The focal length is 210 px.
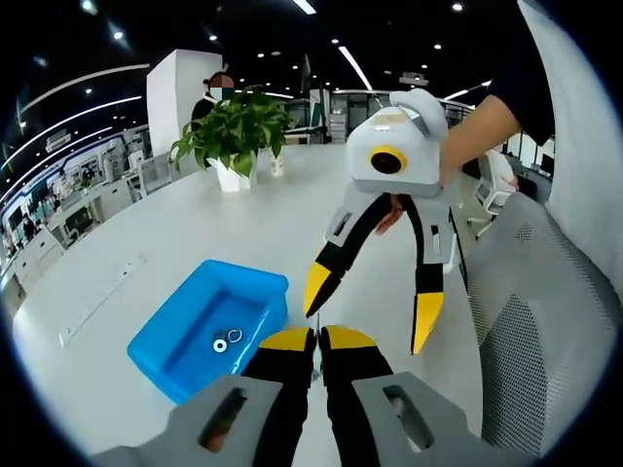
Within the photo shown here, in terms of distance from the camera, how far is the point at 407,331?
19.7cm

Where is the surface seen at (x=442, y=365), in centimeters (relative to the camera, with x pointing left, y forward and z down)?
(-13.2, 15.1, 13.6)

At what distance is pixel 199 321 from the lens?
0.209m

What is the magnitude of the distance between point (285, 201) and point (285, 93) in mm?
5631

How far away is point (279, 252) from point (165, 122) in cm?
330.8

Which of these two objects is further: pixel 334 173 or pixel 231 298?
pixel 334 173

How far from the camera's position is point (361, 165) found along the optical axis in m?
0.148

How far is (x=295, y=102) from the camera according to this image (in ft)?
15.720

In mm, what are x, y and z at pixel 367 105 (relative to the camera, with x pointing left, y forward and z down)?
(-1459, 4826, -3633)

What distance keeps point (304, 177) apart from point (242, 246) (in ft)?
1.483

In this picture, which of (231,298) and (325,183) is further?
(325,183)

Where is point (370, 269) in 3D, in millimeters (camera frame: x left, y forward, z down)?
(-81, 295, 51)

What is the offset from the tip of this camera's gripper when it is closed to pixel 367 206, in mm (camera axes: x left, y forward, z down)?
(-43, 63, -84)

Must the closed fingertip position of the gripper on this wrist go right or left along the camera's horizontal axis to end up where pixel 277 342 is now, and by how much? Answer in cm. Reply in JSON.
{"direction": "left", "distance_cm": 2.1}

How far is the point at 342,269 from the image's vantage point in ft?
0.583

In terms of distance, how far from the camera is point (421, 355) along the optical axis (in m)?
0.167

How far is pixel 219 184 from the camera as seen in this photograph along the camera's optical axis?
742mm

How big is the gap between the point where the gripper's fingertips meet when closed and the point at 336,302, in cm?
13.4

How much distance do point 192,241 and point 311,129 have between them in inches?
67.65

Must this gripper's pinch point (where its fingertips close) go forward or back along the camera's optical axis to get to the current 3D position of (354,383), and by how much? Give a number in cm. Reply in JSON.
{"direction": "back", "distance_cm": 6.3}

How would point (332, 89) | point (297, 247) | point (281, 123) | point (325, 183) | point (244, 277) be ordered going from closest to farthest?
point (244, 277), point (297, 247), point (281, 123), point (325, 183), point (332, 89)

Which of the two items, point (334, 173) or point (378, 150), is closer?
point (378, 150)

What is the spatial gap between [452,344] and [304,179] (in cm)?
65.5

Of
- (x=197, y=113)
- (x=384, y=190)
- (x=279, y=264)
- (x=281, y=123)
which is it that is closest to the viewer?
(x=384, y=190)

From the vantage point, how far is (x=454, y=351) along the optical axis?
0.161 m

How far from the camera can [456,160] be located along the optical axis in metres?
0.185

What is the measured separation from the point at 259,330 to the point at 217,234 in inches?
11.60
